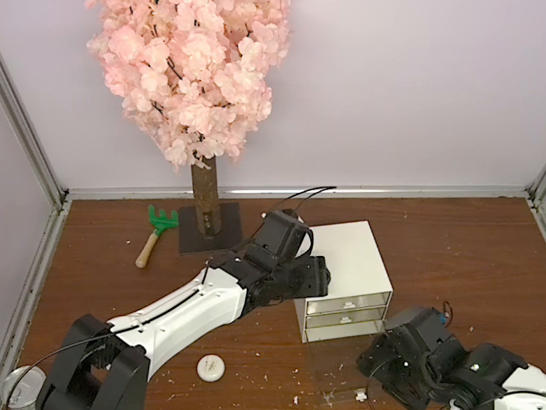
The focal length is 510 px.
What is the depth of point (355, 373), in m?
0.939
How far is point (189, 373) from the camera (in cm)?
93.7
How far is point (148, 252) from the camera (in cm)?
111.4
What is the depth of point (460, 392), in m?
0.574
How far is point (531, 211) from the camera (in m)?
1.218
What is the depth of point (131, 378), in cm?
47.3
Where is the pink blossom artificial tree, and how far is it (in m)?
(190, 31), 0.666 m
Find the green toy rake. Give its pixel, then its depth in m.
(160, 222), 1.186 m
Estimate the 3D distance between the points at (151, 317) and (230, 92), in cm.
35.0
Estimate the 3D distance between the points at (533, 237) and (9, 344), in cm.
116.8
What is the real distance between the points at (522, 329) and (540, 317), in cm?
10.4
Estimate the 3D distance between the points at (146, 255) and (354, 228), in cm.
45.5
